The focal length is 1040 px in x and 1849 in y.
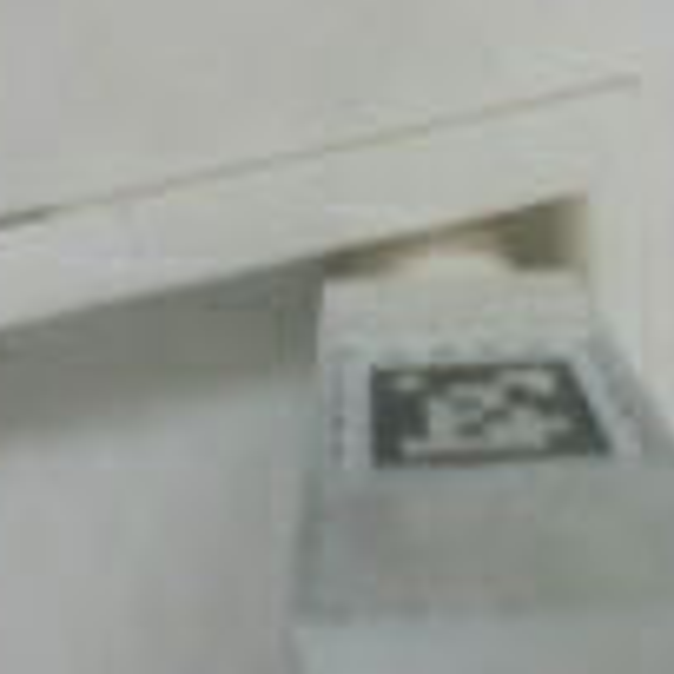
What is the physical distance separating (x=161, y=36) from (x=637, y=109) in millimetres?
56

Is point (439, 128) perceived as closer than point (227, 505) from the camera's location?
Yes

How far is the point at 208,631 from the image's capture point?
158 millimetres

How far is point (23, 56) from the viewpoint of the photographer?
0.121m

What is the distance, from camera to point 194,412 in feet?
0.504

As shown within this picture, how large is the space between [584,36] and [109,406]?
0.074 meters

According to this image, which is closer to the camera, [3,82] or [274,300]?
[3,82]

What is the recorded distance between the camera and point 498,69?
0.399 feet

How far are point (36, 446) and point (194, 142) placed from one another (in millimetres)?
47

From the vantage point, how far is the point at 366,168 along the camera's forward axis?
123mm

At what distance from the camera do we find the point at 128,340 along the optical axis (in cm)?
15.3

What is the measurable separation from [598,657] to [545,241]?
0.221 feet

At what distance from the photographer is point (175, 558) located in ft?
0.514

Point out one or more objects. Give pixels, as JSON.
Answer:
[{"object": "leg", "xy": [518, 617]}]

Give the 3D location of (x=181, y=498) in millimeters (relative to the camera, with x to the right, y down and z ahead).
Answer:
(-23, 13, 156)

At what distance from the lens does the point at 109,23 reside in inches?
4.76

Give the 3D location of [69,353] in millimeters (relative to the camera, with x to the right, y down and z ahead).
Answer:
(-38, 1, 153)
